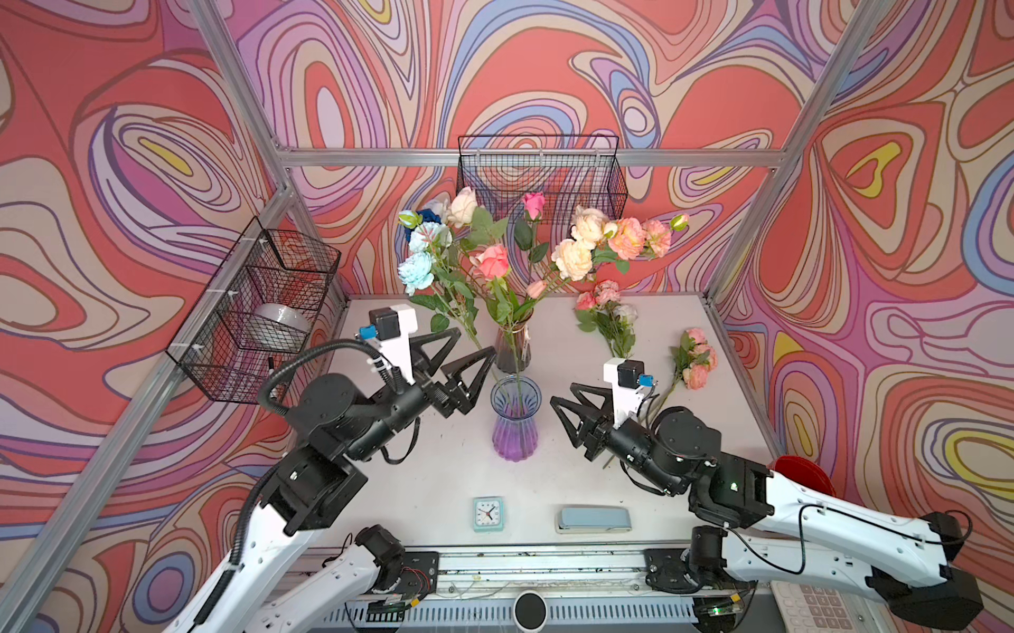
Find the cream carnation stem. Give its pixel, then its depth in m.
(572, 257), 0.716 m
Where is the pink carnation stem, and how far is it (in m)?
(630, 238), 0.706 m
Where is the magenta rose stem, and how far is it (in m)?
(534, 203), 0.784 m
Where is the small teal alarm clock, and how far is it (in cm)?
(488, 511), 80.1 cm
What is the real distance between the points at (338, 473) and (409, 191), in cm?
79.4
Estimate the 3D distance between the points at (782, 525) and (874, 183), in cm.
67.5
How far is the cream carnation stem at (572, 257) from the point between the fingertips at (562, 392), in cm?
25.8
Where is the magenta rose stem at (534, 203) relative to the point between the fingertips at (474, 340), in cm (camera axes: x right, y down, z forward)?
9.8, -27.4, 25.3
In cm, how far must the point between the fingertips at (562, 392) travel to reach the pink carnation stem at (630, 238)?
31.4
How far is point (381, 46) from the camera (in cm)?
78.0
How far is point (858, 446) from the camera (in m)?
0.75
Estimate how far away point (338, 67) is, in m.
0.80
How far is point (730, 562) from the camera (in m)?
0.62
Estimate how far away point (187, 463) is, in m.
0.67
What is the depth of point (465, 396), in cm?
46.7
